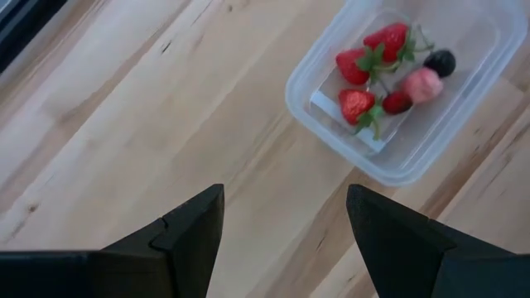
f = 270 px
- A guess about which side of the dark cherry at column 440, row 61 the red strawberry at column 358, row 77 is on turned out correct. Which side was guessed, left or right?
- Left.
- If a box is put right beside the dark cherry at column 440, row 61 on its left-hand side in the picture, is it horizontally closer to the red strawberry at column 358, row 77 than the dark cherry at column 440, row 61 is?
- Yes.
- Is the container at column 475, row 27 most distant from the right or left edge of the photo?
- Left.
